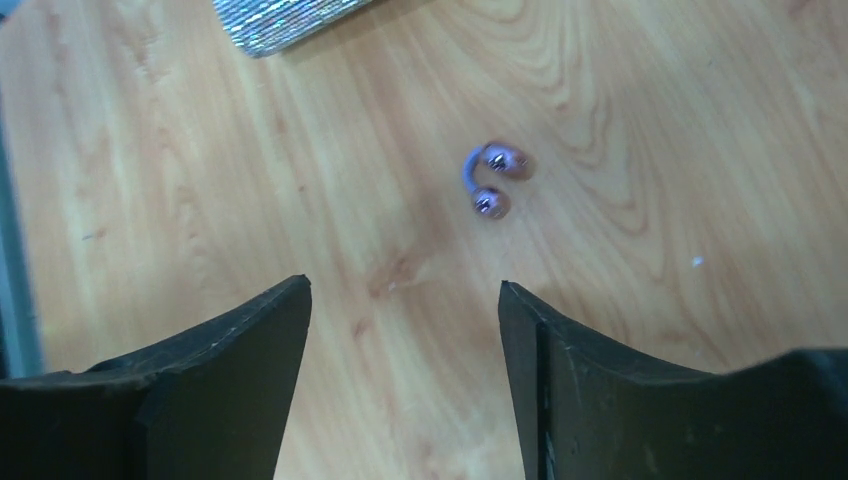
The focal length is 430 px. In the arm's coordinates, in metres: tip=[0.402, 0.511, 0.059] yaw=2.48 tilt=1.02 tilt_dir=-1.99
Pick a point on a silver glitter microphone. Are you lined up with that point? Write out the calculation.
Silver glitter microphone: pixel (266, 24)
Going straight down, the gripper lands at: (440, 286)
Offset right in the picture ~ -0.073 m
Offset up in the picture ~ 0.120 m
Picture right, in the arm's axes = (cos(yaw), sin(yaw)) = (cos(2.48), sin(2.48)) = (-0.789, 0.614)
Picture up, in the arm's axes = (-sin(yaw), cos(yaw)) = (-0.614, -0.789)
Move = offset right * picture right + offset up * picture up = -0.073 * (-0.789, 0.614) + 0.120 * (-0.614, -0.789) = (-0.016, -0.140) m
Target = tip + move = (0.402, 0.511) + (-0.016, -0.140) = (0.386, 0.371) m
Distance to move = sqrt((-0.016)**2 + (-0.140)**2) = 0.141 m
Lined up (within 0.02 m)? 0.141 >= 0.02, so no
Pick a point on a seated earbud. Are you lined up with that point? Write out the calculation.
Seated earbud: pixel (502, 157)
Going straight down, the gripper lands at: (440, 286)
Offset right in the picture ~ 0.031 m
Offset up in the picture ~ 0.050 m
Picture right, in the arm's axes = (cos(yaw), sin(yaw)) = (cos(2.48), sin(2.48)) = (-0.789, 0.614)
Picture up, in the arm's axes = (-sin(yaw), cos(yaw)) = (-0.614, -0.789)
Move = offset right * picture right + offset up * picture up = 0.031 * (-0.789, 0.614) + 0.050 * (-0.614, -0.789) = (-0.055, -0.020) m
Target = tip + move = (0.402, 0.511) + (-0.055, -0.020) = (0.347, 0.491) m
Distance to move = sqrt((-0.055)**2 + (-0.020)**2) = 0.059 m
Lined up (within 0.02 m)? 0.059 >= 0.02, so no
